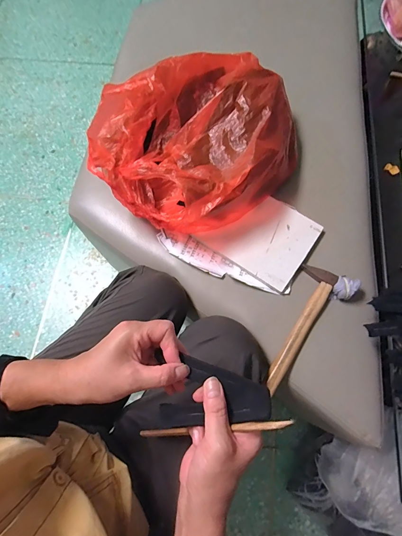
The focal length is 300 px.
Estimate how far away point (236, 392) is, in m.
0.285
